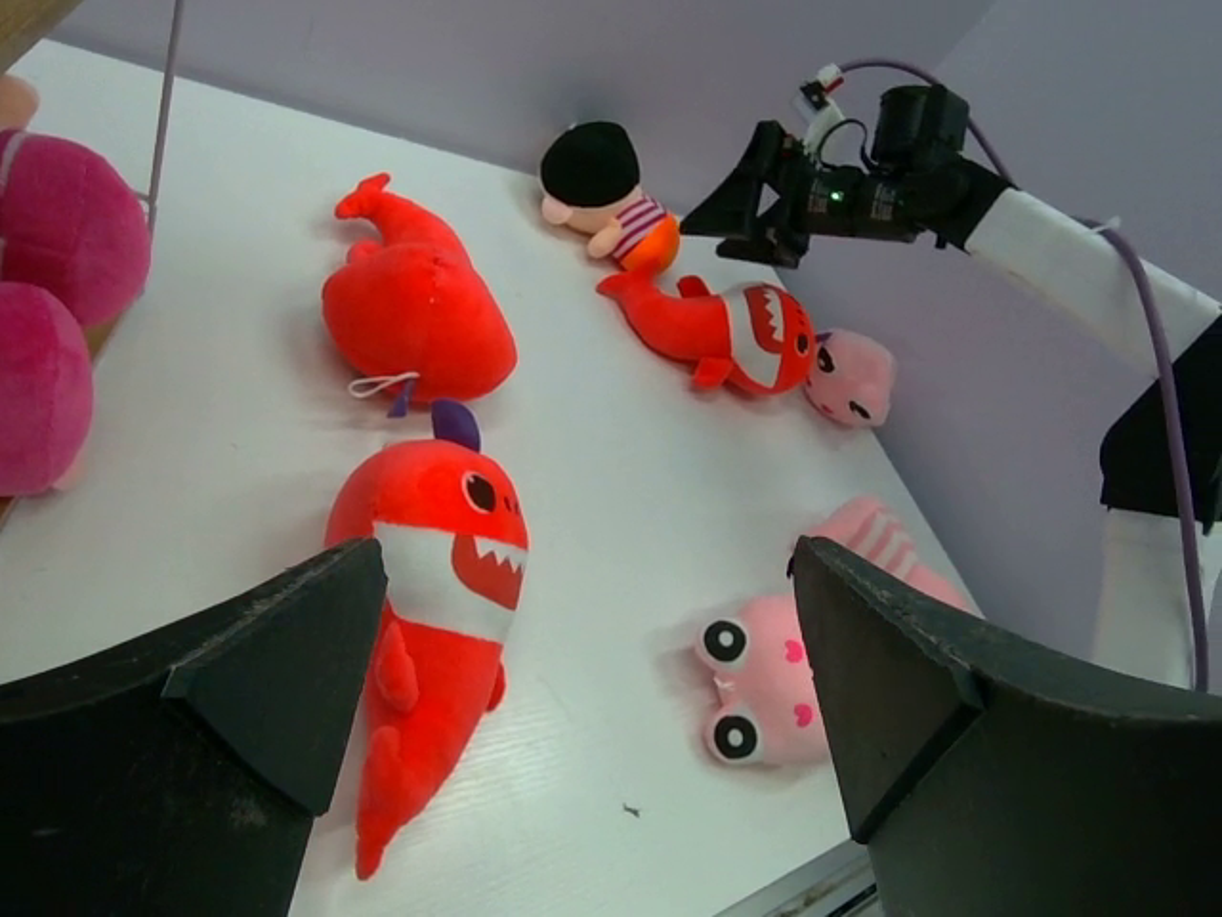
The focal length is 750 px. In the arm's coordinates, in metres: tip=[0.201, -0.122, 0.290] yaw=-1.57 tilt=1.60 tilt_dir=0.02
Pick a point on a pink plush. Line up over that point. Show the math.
Pink plush: at (44, 354)
Going straight down, the gripper lands at: (268, 865)
Offset right in the picture ≈ -0.160 m
Offset up in the picture ≈ 0.157 m
Picture right, in the arm's axes = (cos(yaw), sin(yaw)) = (cos(-1.57), sin(-1.57)) = (0.001, -1.000)
Picture up, in the arm's axes = (-sin(yaw), cos(yaw)) = (1.000, 0.001)
Move = offset right * picture right + offset up * picture up = -0.160 * (0.001, -1.000) + 0.157 * (1.000, 0.001) = (0.157, 0.160) m
Goal = tip + move = (0.201, -0.122) + (0.157, 0.160) = (0.358, 0.038) m
Length of the move = sqrt(0.157^2 + 0.160^2) = 0.224 m
Lined up to begin with (within 0.02 m)? 0.224 >= 0.02, so no
